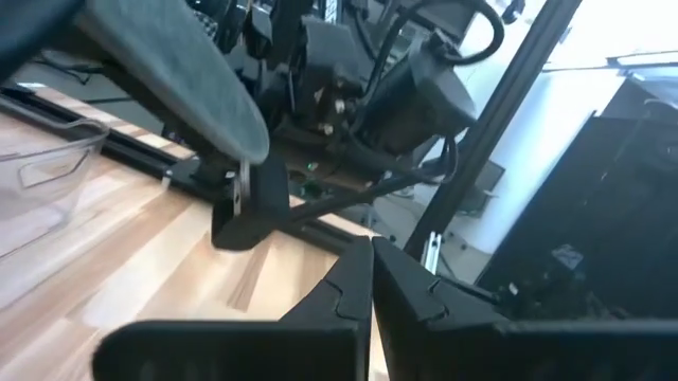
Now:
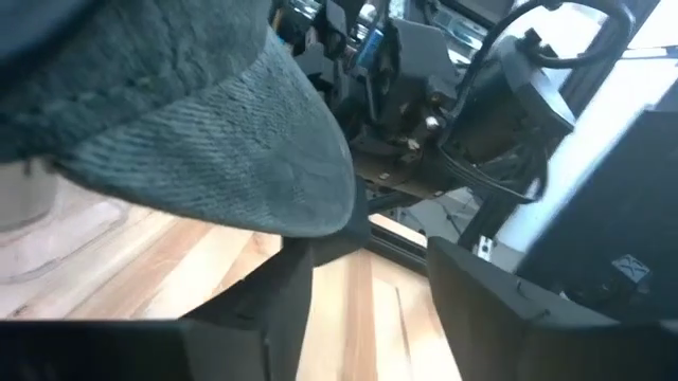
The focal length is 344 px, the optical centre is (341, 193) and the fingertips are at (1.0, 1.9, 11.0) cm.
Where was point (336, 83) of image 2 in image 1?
[259, 78]
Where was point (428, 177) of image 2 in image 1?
[355, 167]
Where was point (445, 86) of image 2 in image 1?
[349, 73]
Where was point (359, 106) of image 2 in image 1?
[280, 97]
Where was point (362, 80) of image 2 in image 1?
[285, 77]
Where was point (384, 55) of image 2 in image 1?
[299, 52]
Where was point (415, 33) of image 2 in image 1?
[323, 29]
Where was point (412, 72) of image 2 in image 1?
[319, 61]
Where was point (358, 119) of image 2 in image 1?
[280, 110]
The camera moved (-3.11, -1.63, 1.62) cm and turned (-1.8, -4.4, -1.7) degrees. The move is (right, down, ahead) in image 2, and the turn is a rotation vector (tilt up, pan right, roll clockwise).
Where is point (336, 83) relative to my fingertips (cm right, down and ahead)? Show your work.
Same point in image 1: (259, 78)
Lens distortion: small
Corrected for the turn = (259, 78) rotated by (1.8, 4.4, 1.7) degrees = (289, 66)
Disparity in x = 289 - 336 = -47 px
Pixels from centre = 289 - 341 = -52 px
Depth = (focal length * move right - pixels from centre * move ahead) / disparity = (344 * (-3.11) - (-52) * 1.62) / (-47) = (-1069.84 - (-84.24)) / (-47) = -985.6 / (-47) = 21.0 cm
Right of the camera = (x - centre x) * depth / focal length = (336 - 341) * 21.0 / 344 = -0.3 cm
Down from the camera = (y - centre y) * depth / focal length = (83 - 193) * 21.0 / 344 = -6.7 cm
From the fingertips = (right, down, depth) - fingertips = (-0.3, -6.7, 21.0) - (1.0, 1.9, 11.0) = (-1.3, -8.6, 10.0) cm
Between the fingers? no
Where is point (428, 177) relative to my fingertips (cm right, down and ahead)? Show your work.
Same point in image 1: (355, 167)
Lens distortion: small
Corrected for the turn = (355, 167) rotated by (1.8, 4.4, 1.7) degrees = (383, 157)
Disparity in x = 383 - 428 = -45 px
Pixels from centre = 383 - 341 = 42 px
Depth = (focal length * move right - pixels from centre * move ahead) / disparity = (344 * (-3.11) - 42 * 1.62) / (-45) = (-1069.84 - 68.04) / (-45) = -1137.88 / (-45) = 25.3 cm
Right of the camera = (x - centre x) * depth / focal length = (428 - 341) * 25.3 / 344 = 6.4 cm
Down from the camera = (y - centre y) * depth / focal length = (177 - 193) * 25.3 / 344 = -1.2 cm
From the fingertips = (right, down, depth) - fingertips = (6.4, -1.2, 25.3) - (1.0, 1.9, 11.0) = (5.4, -3.1, 14.3) cm
Between the fingers? no
